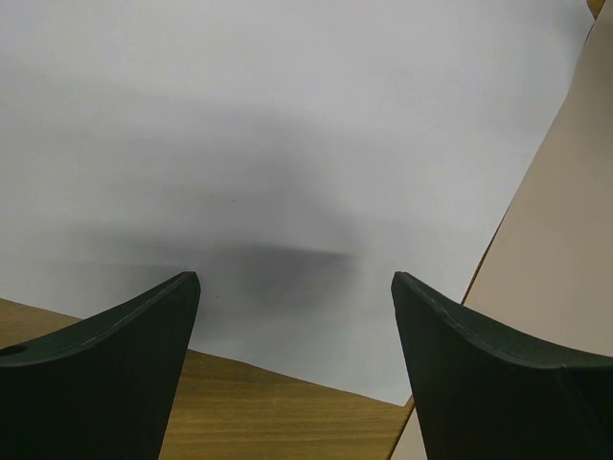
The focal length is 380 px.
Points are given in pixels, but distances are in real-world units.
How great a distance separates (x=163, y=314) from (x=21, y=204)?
0.069m

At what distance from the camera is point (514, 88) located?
6.63 inches

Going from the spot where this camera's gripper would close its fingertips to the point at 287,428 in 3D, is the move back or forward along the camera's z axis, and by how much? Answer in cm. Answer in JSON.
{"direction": "forward", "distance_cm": 2.9}

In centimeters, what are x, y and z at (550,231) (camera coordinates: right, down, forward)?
(12.4, -0.2, 19.1)

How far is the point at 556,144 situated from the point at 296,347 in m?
0.158

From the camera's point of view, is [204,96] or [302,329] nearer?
[204,96]

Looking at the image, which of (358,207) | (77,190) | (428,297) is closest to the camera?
(428,297)

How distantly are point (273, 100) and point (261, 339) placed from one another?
0.329 feet

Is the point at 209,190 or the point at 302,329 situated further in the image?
the point at 302,329

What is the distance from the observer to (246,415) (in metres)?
0.171

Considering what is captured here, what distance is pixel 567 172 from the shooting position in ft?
0.608

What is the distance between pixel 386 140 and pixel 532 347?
10.6cm

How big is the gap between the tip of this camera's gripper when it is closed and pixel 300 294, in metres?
0.017

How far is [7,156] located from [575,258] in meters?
0.260

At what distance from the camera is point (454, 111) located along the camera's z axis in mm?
164

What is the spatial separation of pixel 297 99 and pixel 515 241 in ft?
0.422

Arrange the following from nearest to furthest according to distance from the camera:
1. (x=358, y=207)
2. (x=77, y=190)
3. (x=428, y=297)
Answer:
1. (x=428, y=297)
2. (x=77, y=190)
3. (x=358, y=207)

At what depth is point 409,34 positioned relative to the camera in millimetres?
152

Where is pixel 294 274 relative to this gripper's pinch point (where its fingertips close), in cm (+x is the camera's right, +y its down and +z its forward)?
(0.0, -0.2, 1.3)

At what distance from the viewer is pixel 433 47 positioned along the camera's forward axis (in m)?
0.155

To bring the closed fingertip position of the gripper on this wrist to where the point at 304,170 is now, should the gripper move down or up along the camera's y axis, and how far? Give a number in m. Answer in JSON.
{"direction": "up", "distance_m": 0.045}

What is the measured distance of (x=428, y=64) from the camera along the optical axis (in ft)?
0.513

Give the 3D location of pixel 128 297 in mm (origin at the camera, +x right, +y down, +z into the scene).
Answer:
(-71, 25, 147)

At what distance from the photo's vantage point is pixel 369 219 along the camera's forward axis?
0.541ft

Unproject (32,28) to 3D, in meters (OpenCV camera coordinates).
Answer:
(-0.091, -0.068, 0.122)

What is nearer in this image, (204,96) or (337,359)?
(204,96)

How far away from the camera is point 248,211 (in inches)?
5.96
